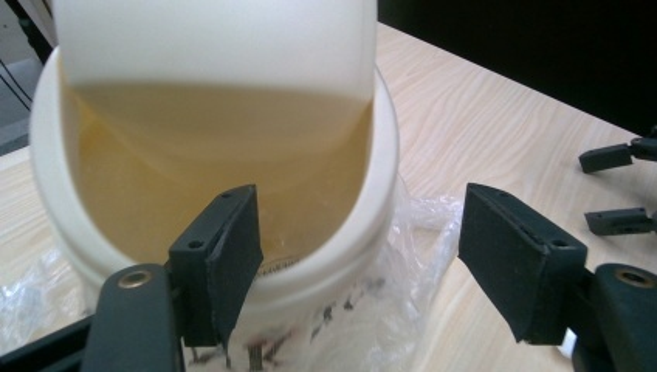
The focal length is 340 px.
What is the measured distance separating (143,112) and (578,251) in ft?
0.39

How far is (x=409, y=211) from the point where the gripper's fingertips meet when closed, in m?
0.16

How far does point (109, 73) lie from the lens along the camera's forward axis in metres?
0.09

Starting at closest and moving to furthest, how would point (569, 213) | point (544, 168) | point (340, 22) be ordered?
point (340, 22)
point (569, 213)
point (544, 168)

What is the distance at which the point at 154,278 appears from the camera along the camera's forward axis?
6.5 cm

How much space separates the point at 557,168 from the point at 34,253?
0.48 m

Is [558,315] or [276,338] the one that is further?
[276,338]

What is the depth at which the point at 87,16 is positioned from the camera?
9.0cm

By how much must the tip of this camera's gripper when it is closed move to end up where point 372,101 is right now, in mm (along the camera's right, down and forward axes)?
(5, -36, 1)

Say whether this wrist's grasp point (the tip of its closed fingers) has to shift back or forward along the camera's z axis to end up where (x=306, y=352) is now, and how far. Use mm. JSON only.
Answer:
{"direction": "forward", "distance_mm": 22}

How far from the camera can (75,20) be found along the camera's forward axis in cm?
9.1

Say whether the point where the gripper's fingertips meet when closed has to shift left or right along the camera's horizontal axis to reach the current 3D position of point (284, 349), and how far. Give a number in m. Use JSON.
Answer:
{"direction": "left", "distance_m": 0.026}

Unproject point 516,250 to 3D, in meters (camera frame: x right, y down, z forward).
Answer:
(0.043, 0.015, 0.076)

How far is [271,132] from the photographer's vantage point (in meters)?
0.11

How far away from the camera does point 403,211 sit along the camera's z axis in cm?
26.4

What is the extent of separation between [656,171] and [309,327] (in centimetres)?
43.5

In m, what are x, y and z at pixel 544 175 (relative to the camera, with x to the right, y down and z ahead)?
(0.222, -0.011, 0.344)

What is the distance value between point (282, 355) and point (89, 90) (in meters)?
0.11

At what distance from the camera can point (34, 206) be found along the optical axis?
0.890 ft

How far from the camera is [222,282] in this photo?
0.07 metres

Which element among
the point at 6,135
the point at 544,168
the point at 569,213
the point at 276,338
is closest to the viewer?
the point at 276,338

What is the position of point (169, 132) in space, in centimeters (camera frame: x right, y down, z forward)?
(-5.3, -1.8, 11.1)

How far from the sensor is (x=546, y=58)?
544 mm

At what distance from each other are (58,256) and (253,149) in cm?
18.1

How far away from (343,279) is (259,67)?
0.07 meters

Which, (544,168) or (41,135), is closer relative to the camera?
(41,135)

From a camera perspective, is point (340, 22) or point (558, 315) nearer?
point (558, 315)
